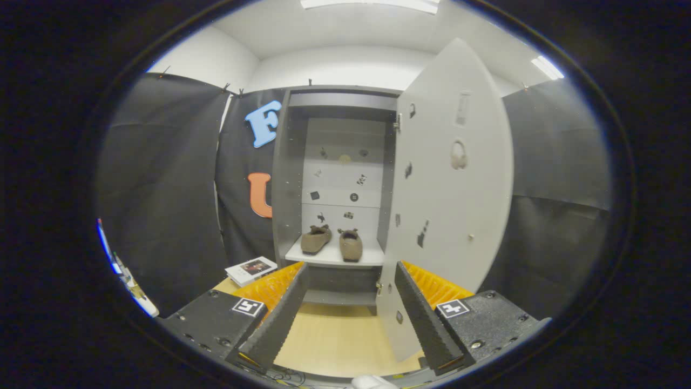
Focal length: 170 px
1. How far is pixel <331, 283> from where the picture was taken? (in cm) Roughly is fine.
The depth is 67 centimetres.
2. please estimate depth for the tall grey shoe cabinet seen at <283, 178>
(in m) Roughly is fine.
It's 0.53 metres away.
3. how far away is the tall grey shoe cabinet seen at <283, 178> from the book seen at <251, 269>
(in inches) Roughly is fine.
I get 22 inches.
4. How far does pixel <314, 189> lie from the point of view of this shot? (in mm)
743 millimetres, roughly.
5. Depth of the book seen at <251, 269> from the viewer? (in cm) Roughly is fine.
68 centimetres or so.
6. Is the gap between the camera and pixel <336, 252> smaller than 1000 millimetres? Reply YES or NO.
YES
